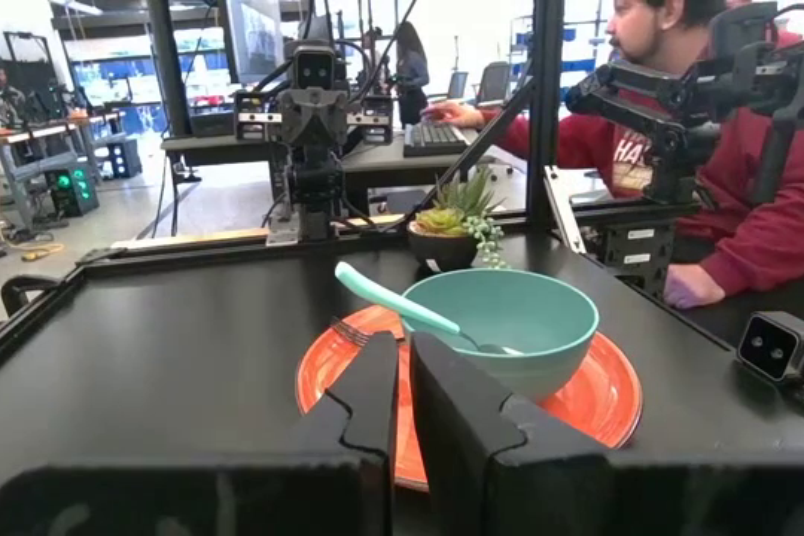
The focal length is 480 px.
| end effector to the fork at (x=346, y=329) axial (cm) | 32.2 |
| gripper tip distance to the bowl at (x=517, y=310) (cm) | 34.4 |
| the fork at (x=346, y=329) lateral position vs fingertips (cm) | left by 2.6 |
